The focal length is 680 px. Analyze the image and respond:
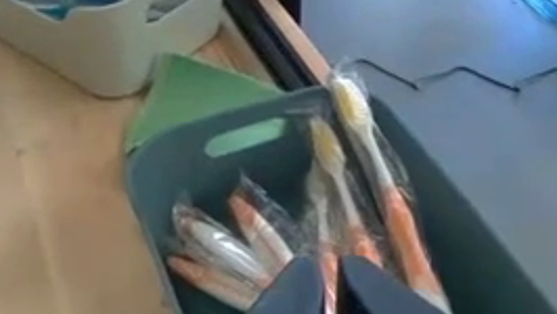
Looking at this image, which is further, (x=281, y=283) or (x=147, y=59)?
(x=147, y=59)

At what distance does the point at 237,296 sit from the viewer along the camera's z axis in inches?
13.22

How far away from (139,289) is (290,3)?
1.019 ft

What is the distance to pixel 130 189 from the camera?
0.32m

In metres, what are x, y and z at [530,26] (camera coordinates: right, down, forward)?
(0.758, -0.393, 2.044)

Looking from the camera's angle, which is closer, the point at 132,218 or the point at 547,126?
the point at 132,218

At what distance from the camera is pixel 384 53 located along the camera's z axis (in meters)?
1.93

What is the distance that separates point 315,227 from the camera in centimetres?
34.4

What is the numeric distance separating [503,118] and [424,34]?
0.39 meters

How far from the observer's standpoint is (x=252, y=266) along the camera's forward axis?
0.33m

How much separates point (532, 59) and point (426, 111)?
41.2 centimetres

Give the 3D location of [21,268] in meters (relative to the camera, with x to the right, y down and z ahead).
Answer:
(-0.144, 0.063, 0.378)

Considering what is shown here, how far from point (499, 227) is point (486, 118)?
35.7 centimetres

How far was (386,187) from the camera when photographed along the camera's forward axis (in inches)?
13.17

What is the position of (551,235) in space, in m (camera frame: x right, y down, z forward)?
(0.603, 0.174, 1.497)

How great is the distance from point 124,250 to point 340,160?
0.14m

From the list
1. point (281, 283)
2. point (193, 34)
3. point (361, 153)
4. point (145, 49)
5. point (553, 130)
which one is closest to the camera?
point (281, 283)

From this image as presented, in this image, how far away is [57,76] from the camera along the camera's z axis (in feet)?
1.62

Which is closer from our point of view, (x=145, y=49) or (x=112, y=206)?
(x=112, y=206)

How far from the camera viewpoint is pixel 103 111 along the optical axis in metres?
0.47

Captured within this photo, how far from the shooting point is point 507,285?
297mm

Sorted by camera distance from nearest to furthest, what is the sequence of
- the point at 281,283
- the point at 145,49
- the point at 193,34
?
the point at 281,283 < the point at 145,49 < the point at 193,34
